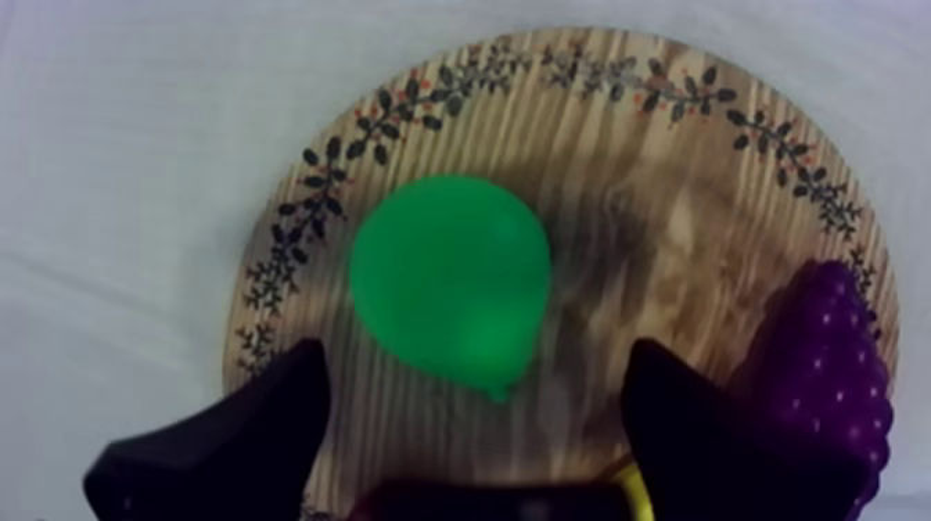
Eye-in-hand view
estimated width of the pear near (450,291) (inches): 2.6
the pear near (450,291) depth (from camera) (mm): 165
